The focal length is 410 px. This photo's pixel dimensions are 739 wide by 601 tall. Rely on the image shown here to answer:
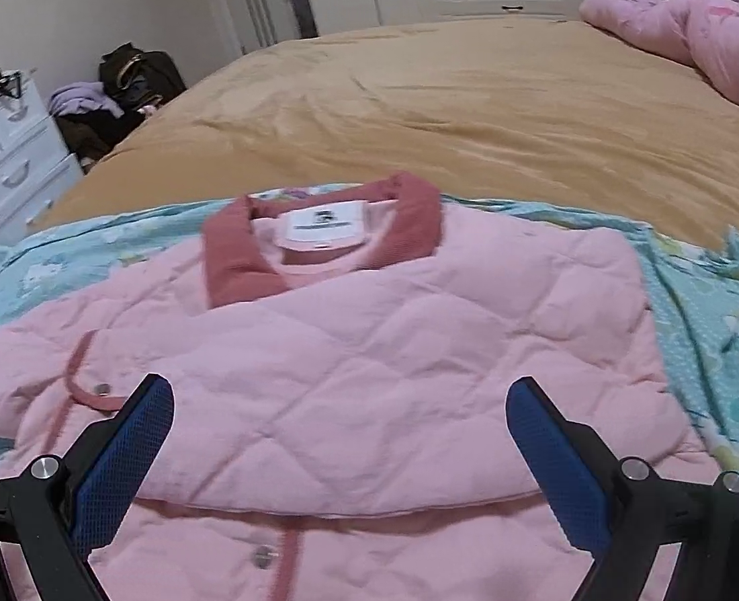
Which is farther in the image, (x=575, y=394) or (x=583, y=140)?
(x=583, y=140)

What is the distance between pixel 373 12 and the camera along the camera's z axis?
1988 mm

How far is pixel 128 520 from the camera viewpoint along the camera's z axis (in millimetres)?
216

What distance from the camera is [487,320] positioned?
261 mm

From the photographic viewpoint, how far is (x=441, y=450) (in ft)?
0.68

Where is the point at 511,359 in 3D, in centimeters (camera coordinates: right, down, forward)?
(8.8, 3.7, 24.5)

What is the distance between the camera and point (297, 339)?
0.870ft

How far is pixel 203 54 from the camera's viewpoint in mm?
2481

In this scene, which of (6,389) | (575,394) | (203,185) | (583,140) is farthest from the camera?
(203,185)

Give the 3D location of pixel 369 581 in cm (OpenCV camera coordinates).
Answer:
(0.3, 15.0, 18.2)

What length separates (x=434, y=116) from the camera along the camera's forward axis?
1.966 ft

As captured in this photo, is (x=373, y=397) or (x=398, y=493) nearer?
(x=398, y=493)

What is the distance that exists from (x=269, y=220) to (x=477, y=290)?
23.3 cm

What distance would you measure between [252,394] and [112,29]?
2.54 metres

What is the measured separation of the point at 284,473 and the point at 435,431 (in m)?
0.09

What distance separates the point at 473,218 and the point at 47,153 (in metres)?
1.62

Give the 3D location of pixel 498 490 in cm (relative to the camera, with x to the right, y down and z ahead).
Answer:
(6.7, 9.8, 18.9)

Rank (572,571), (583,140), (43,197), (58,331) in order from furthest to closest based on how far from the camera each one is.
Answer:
(43,197) → (583,140) → (58,331) → (572,571)

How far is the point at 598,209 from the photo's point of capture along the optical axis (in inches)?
15.03

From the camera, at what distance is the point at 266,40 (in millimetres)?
2552

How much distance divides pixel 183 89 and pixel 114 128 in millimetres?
680

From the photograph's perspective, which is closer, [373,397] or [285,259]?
[373,397]

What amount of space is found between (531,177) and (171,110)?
3.167 feet
